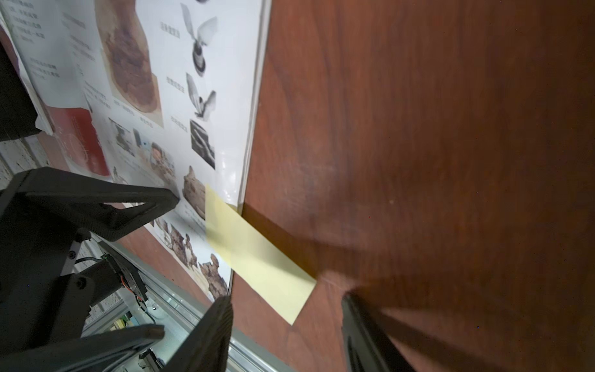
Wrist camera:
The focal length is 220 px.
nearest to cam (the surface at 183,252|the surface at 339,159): surface at 339,159
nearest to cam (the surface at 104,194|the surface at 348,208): surface at 348,208
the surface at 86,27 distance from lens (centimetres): 12
